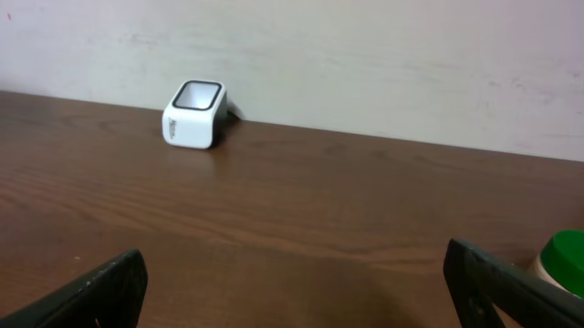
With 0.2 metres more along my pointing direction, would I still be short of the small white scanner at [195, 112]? yes
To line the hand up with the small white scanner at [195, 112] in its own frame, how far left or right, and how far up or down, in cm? left 15.5 centimetres / down 5.4 centimetres
